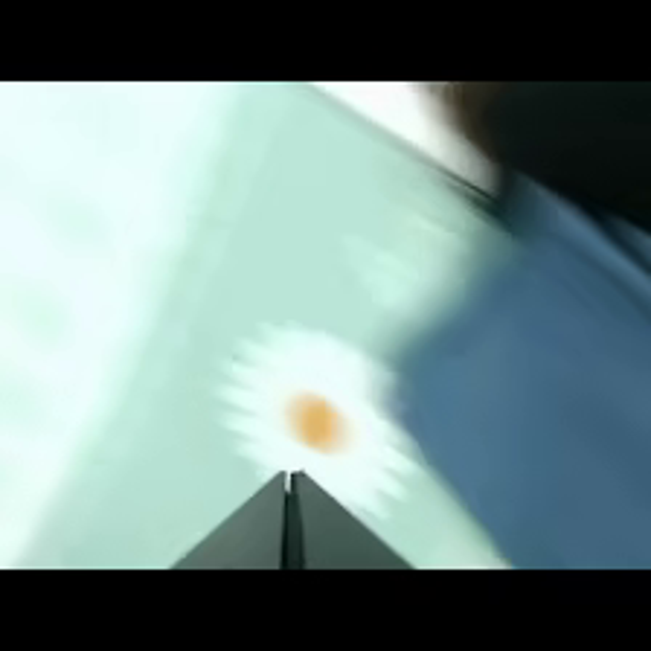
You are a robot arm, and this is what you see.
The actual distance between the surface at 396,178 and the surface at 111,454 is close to 0.292 meters.
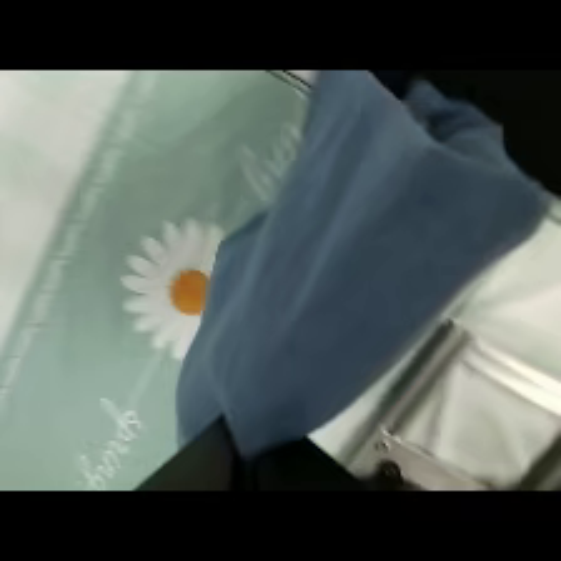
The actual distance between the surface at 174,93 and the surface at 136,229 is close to 0.118 meters.
